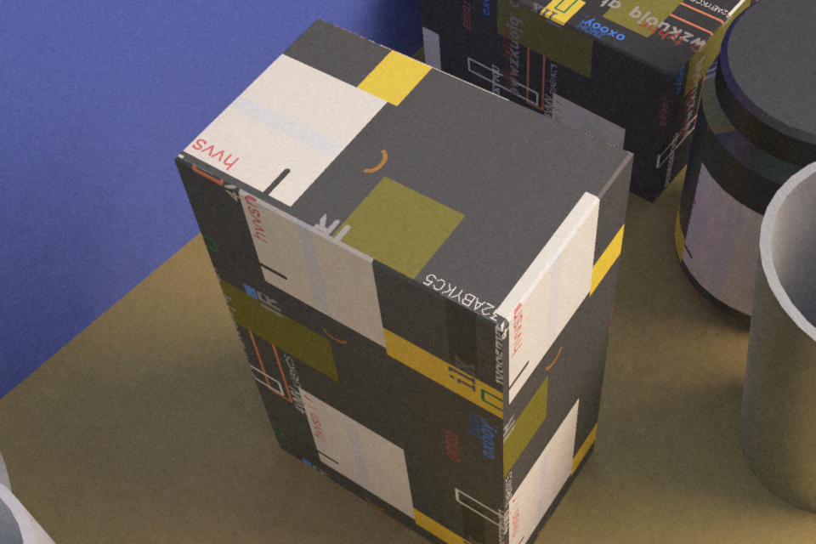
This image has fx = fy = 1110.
depth from camera for the surface at 546,507
(1) 0.698 meters
(2) 0.362 meters
2

Compute the depth of the box @ 416,280 in camera coordinates.
(1) 0.371 meters
(2) 0.844 meters
(3) 0.559 meters
(4) 0.245 meters
4

What distance is the surface at 379,171 from the camera at?
(1) 0.171 meters
(2) 0.111 meters
(3) 0.410 meters
(4) 0.265 meters
4

is the surface at 281,360 behind the surface at 622,168 depth-wise
(1) No
(2) Yes
2

Give me the direct distance from the box @ 416,280 to the surface at 622,168.
(1) 0.029 meters
(2) 0.057 meters
(3) 0.015 meters
2

From the viewpoint of this shot, is the surface at 756,5 under 0.2 meters away?
(1) Yes
(2) No
2

